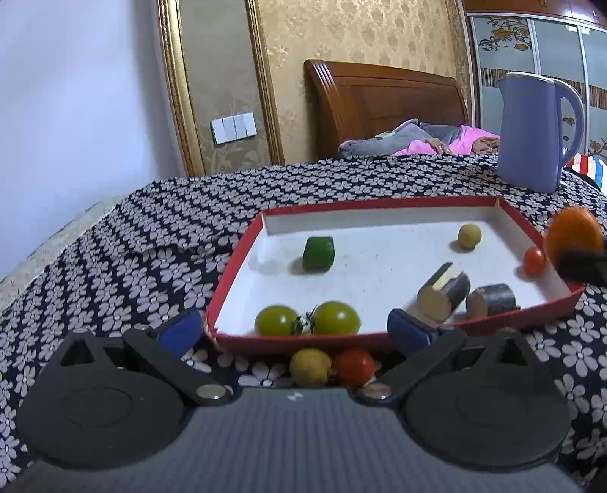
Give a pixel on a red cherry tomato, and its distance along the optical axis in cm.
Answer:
(534, 260), 20.4 cm

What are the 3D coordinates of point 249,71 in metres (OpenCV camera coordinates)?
(-0.171, -0.647, 0.930)

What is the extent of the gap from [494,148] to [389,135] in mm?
793

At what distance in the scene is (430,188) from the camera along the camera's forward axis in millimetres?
438

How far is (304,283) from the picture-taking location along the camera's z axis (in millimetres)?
266

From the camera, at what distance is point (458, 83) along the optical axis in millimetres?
2083

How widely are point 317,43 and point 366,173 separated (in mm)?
993

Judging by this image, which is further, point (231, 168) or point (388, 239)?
point (231, 168)

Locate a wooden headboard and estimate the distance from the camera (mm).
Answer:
[383, 102], 1344 mm

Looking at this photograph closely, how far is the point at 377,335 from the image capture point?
0.163 meters

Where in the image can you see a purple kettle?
[537,131]

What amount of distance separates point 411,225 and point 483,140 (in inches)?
63.74

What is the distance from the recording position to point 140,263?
34.4 cm

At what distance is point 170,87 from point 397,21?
1.610 metres

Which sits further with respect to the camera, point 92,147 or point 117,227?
point 92,147

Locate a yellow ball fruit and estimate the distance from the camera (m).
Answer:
(469, 236), 0.258 m

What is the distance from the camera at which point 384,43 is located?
1377 mm

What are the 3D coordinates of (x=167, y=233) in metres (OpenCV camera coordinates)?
(-0.206, -0.014, 0.425)

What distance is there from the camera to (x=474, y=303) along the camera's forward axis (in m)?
0.177

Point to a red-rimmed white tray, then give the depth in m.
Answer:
[383,203], 0.321 m

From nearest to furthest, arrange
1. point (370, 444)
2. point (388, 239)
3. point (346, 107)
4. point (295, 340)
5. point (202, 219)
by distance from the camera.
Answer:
point (370, 444)
point (295, 340)
point (388, 239)
point (202, 219)
point (346, 107)

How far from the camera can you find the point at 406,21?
144.6 cm
